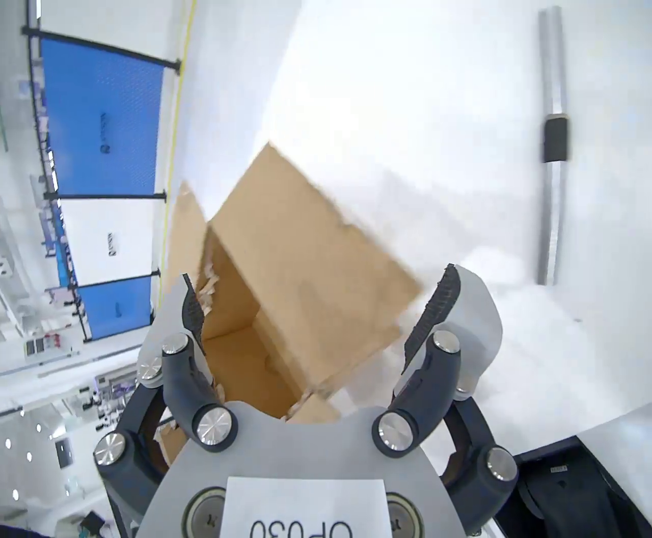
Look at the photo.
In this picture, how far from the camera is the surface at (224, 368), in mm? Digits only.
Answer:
459
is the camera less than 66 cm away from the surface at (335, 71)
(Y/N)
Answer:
Y
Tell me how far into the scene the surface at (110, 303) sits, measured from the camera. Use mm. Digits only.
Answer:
3321
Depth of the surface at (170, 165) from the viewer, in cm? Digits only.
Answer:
270.3
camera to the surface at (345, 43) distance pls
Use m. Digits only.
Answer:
0.324
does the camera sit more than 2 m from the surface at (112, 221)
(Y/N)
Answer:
Y
